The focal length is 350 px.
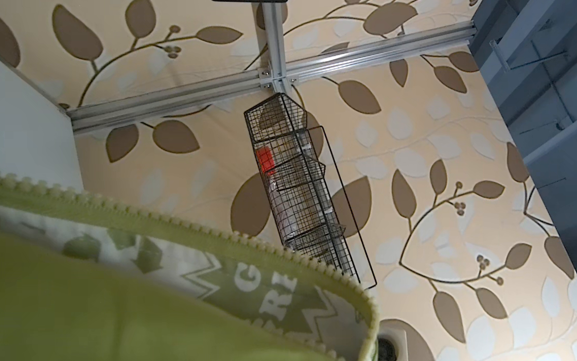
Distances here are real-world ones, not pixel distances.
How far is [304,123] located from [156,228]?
2.353 ft

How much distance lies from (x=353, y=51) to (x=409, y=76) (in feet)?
0.512

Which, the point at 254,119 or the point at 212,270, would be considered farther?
the point at 254,119

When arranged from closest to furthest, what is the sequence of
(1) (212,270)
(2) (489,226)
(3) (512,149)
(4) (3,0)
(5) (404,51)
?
(1) (212,270) < (4) (3,0) < (2) (489,226) < (3) (512,149) < (5) (404,51)

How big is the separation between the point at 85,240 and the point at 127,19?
627mm

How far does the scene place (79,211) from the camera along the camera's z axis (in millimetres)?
122

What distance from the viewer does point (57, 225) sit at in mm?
122

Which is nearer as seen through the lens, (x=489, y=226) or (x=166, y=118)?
(x=489, y=226)

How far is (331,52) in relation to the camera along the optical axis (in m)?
0.851

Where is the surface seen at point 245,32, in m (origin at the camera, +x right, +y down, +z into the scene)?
(-0.074, -0.270, 0.739)

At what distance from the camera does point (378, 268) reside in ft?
2.325

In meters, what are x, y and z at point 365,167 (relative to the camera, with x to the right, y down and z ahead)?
(0.182, -0.029, 0.785)

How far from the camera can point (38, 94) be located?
704 mm

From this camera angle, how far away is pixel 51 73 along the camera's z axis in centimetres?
72.6

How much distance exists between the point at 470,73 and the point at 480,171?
0.871ft

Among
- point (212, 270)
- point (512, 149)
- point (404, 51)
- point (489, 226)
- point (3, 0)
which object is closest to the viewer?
point (212, 270)

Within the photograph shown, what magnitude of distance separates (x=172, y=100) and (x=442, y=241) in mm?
662

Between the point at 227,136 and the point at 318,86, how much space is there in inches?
9.56

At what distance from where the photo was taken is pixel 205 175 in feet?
2.645

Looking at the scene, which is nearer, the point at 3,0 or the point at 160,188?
the point at 3,0

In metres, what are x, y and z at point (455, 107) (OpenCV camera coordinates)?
(0.429, -0.177, 0.829)

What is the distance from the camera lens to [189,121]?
0.848 m

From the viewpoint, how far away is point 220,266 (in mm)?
119
